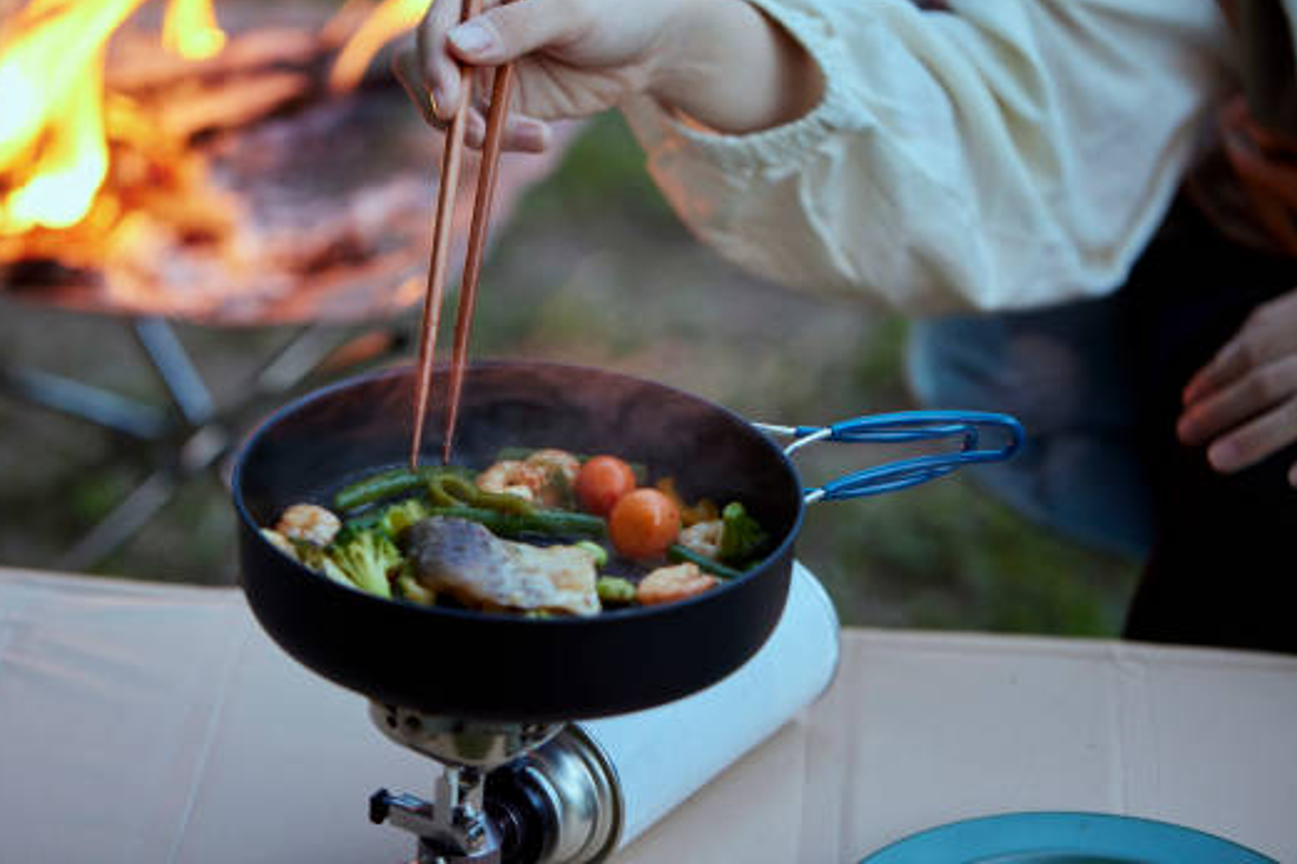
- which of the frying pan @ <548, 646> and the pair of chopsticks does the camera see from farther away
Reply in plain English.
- Comparing how far the frying pan @ <548, 646> and the pair of chopsticks are from the camera, the farther is the pair of chopsticks.
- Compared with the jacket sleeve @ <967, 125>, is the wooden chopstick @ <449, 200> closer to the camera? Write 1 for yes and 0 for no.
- 1
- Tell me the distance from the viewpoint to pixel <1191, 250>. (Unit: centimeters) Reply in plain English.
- The photo places pixel <1191, 250> at a depth of 120.0 centimetres.
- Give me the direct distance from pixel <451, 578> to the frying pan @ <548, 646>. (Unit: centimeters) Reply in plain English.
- The estimated distance from the frying pan @ <548, 646> to pixel <451, 578> is 5.3 centimetres.
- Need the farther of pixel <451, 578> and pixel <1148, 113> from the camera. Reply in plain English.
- Of the pair pixel <451, 578> and pixel <1148, 113>, the one farther out is pixel <1148, 113>.
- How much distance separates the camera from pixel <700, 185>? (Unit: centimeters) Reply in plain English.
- The depth of pixel <700, 185> is 101.9 centimetres.
